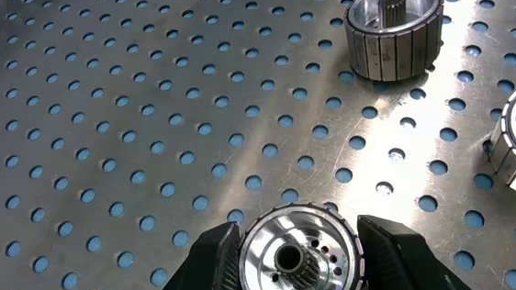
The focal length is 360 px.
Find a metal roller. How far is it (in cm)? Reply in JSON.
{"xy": [395, 20], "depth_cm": 13.8}
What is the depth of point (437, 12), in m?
0.133
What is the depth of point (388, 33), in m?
0.133
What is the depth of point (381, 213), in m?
0.125
